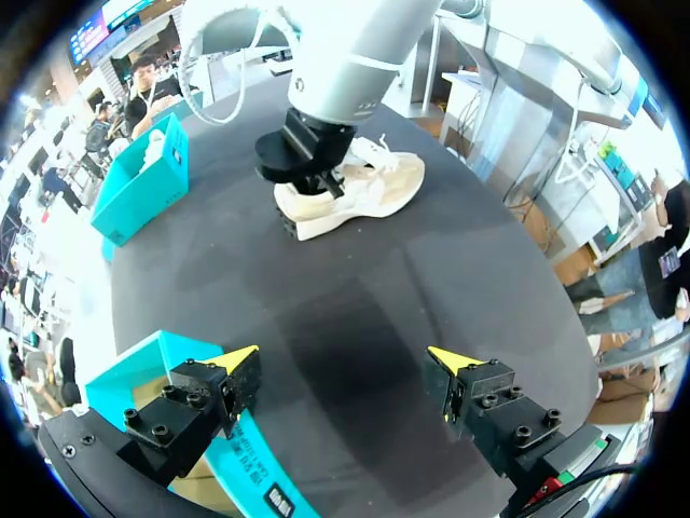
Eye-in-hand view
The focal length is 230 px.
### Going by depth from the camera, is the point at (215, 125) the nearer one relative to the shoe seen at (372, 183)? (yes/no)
No.

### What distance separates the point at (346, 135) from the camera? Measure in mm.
229 mm.

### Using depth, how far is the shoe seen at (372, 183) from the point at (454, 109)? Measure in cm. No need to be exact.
116 cm.

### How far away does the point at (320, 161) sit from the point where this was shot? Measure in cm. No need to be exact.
25 cm.

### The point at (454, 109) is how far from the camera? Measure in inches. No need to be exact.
39 in.

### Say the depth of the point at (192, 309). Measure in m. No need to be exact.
0.35 m.

